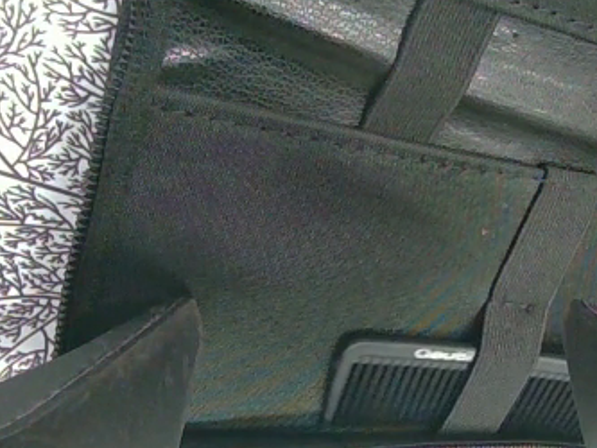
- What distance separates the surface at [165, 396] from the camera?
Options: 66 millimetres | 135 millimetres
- 135 millimetres
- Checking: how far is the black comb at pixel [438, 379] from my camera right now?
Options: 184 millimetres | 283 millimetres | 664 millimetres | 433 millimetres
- 184 millimetres
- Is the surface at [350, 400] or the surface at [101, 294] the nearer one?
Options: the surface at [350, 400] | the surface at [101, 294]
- the surface at [101, 294]
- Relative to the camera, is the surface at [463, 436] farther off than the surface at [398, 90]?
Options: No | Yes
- Yes
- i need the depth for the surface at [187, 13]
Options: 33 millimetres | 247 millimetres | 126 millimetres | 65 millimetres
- 126 millimetres
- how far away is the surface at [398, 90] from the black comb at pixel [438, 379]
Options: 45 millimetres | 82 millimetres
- 82 millimetres
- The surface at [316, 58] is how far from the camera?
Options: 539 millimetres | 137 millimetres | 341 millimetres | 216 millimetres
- 137 millimetres
